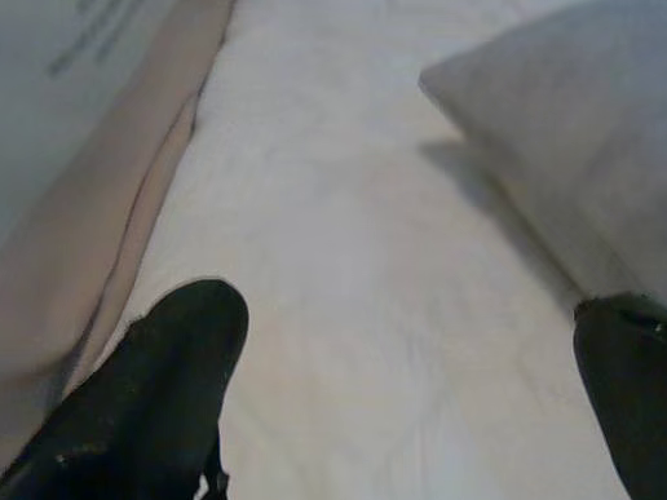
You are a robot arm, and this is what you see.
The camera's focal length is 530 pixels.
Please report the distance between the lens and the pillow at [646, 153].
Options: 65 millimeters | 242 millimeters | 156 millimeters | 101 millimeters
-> 242 millimeters
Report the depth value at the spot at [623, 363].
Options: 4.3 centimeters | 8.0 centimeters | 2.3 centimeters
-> 8.0 centimeters
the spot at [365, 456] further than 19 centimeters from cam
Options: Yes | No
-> Yes
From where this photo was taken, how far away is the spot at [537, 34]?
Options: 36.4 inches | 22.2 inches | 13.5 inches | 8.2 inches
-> 13.5 inches
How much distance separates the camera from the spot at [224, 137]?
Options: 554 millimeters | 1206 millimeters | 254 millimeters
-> 554 millimeters
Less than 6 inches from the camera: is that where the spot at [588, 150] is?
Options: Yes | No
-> No
